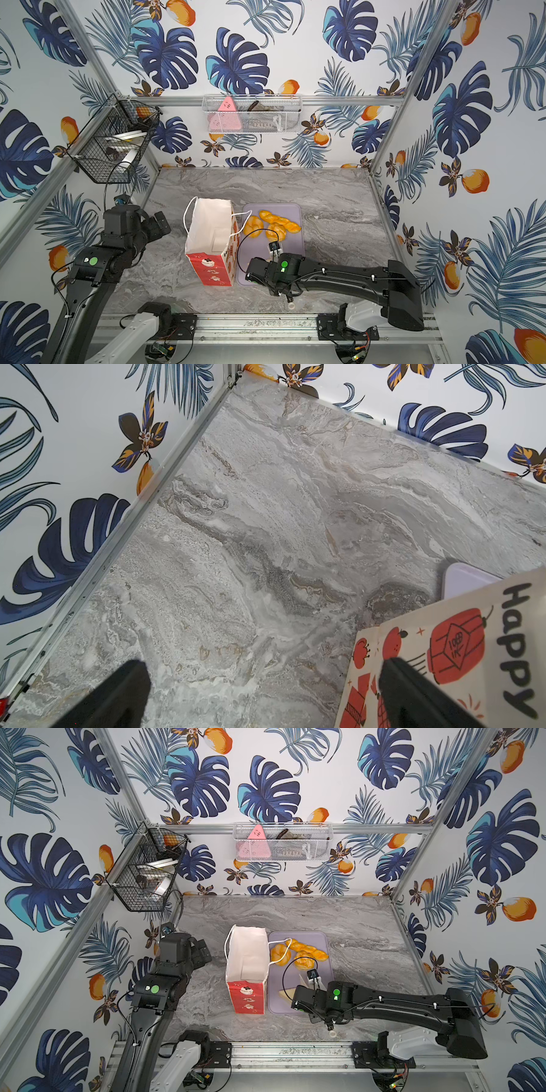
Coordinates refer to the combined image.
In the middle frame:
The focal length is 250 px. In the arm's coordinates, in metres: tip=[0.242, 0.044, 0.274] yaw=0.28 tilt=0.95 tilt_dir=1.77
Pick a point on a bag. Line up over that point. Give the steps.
Bag: at (458, 672)
Spot straight below the gripper: (240, 672)
Gap right in the picture ≈ 0.140 m
Gap up in the picture ≈ 0.000 m
Picture right, in the arm's axes = (cos(yaw), sin(yaw)) = (cos(0.28), sin(0.28)) = (0.961, 0.276)
Picture up, in the arm's axes = (-sin(yaw), cos(yaw)) = (-0.276, 0.961)
Move = gap right · picture right + gap up · picture up = 0.140 · (0.961, 0.276) + 0.000 · (-0.276, 0.961) = (0.135, 0.039) m
New position = tip + move = (0.242, 0.044) + (0.135, 0.039) = (0.377, 0.083) m
Distance to move = √(0.135² + 0.039²) = 0.141 m
Lined up to begin with (within 0.02 m)? 0.141 ≥ 0.02, so no
